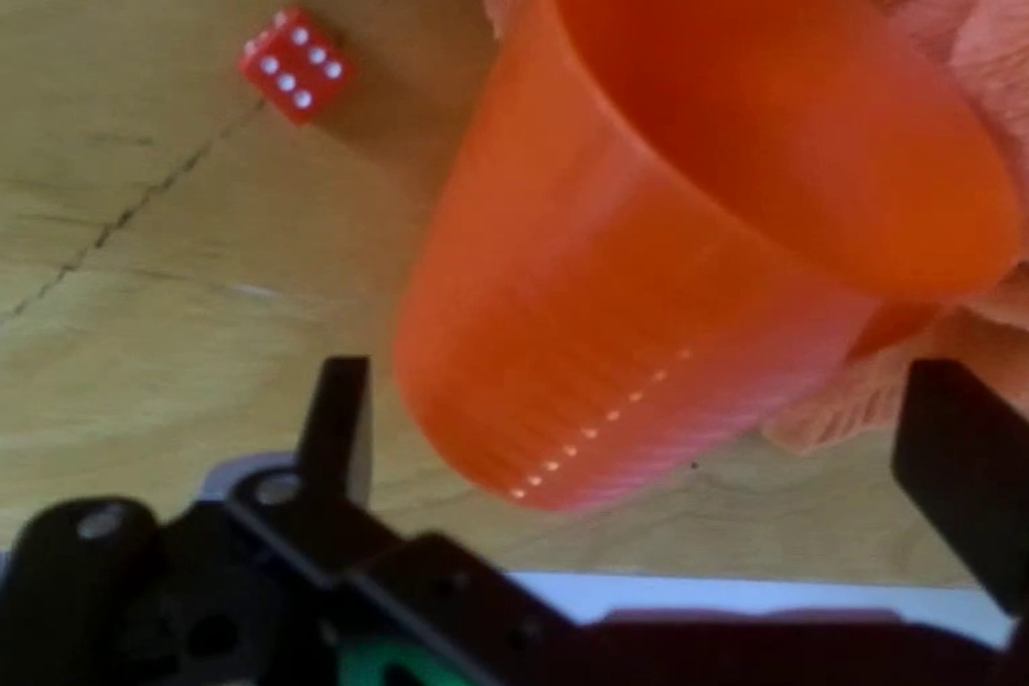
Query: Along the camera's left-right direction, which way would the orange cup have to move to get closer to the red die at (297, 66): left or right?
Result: left
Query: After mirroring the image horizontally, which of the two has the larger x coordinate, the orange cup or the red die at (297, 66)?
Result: the red die
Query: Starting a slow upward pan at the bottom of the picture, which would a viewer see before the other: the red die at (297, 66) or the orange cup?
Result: the orange cup
